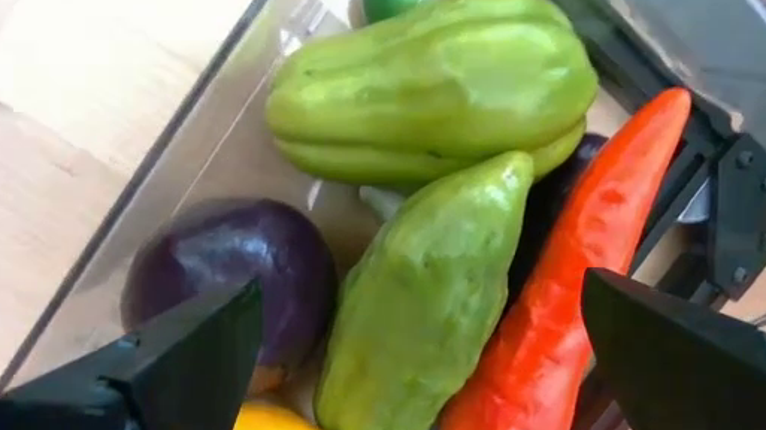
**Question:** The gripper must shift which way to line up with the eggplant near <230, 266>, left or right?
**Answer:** left

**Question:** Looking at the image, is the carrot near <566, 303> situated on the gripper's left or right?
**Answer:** right

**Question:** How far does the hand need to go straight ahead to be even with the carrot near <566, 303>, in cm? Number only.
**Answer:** 3.5

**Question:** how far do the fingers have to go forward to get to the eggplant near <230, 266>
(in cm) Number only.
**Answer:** 3.3

